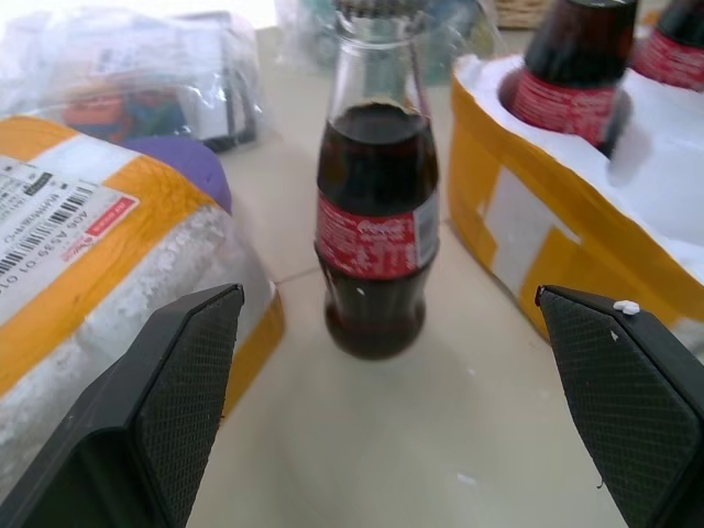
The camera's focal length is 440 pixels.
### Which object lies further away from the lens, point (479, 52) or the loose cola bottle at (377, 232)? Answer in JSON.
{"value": "point (479, 52)"}

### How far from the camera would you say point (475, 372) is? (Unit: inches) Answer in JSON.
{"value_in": 9.4}

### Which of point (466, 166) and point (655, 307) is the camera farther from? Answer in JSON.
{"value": "point (466, 166)"}

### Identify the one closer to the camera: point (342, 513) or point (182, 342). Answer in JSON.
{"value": "point (182, 342)"}

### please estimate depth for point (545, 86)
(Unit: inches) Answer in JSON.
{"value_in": 7.8}

